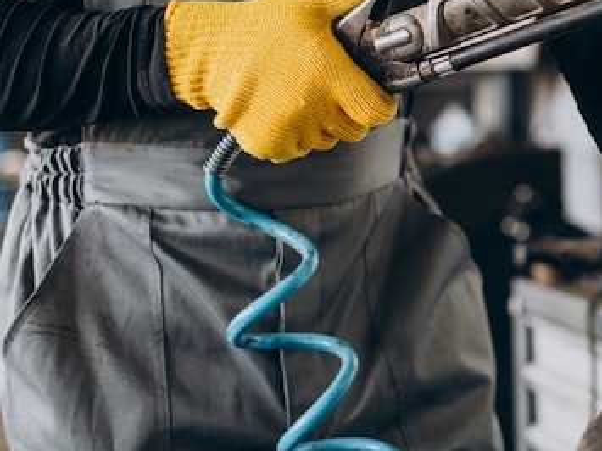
Which is nearer in depth, the blue coiled air hose at 299,341 or the hand tool at 518,4?
the hand tool
